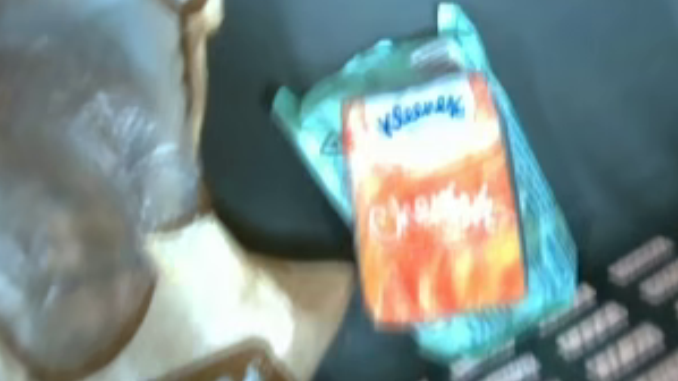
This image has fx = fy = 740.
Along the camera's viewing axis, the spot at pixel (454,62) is 252 millimetres out.
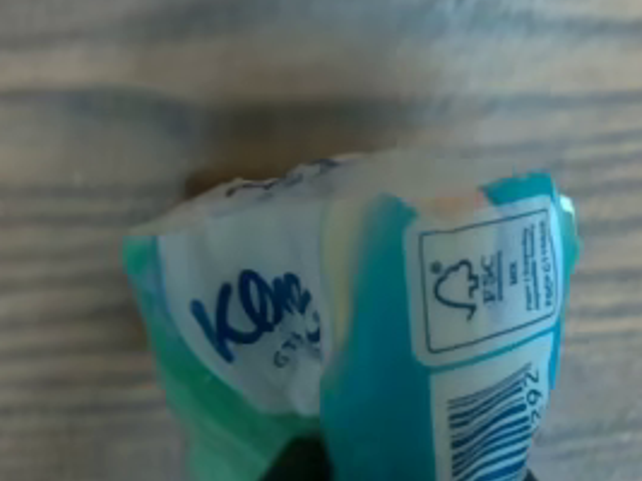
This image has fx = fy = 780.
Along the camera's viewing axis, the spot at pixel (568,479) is 133 millimetres out.
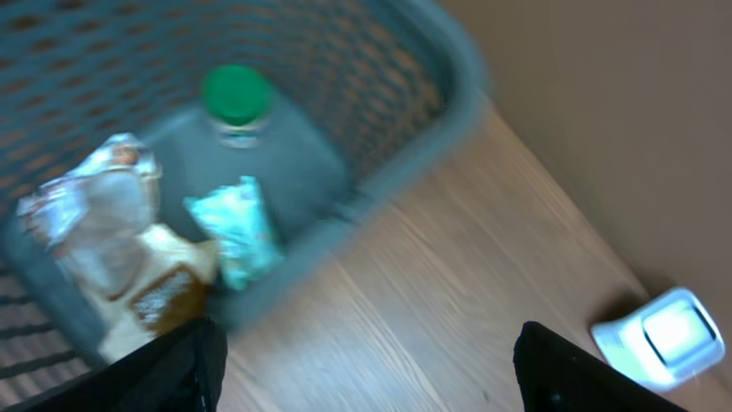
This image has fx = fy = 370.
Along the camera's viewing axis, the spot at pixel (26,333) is 323 millimetres out.
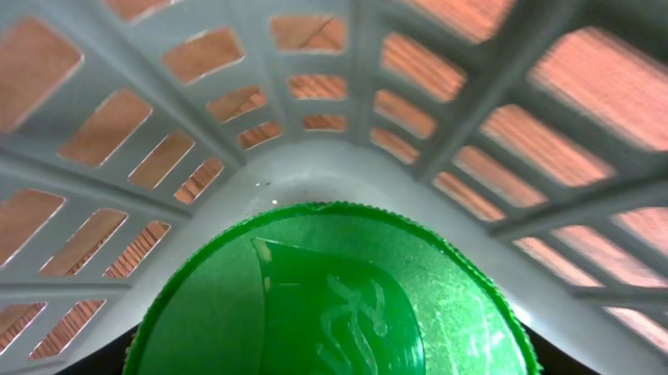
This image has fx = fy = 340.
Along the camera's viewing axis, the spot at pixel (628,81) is 181 millimetres out.
